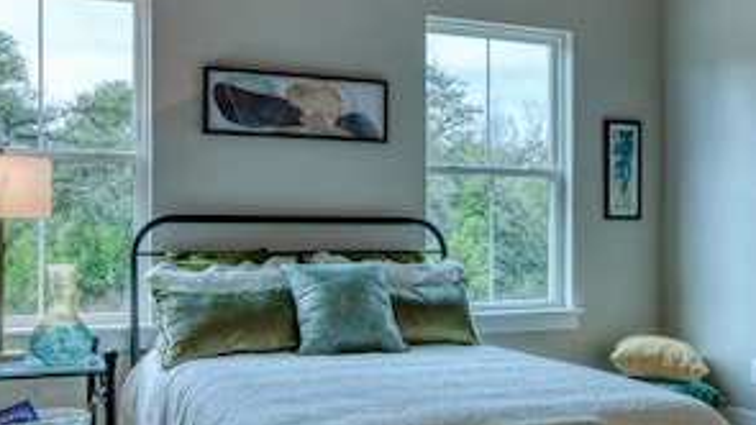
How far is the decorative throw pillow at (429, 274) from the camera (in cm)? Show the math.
Edges: (385, 274), (465, 271)
Real span ≈ 36.8 cm
Span in the image = √((465 − 385)² + (274 − 271)²) = 80 px
Focal length ≈ 930 px
Depth = focal length × real span ÷ span in the image = 930 × 36.8 ÷ 80 = 427.8 cm
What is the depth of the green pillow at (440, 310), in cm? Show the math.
Edges: (394, 313), (472, 313)
Real span ≈ 34.8 cm
Span in the image = 472 − 394 = 78 px
Depth = focal length × real span ÷ span in the image = 930 × 34.8 ÷ 78 = 414.9 cm
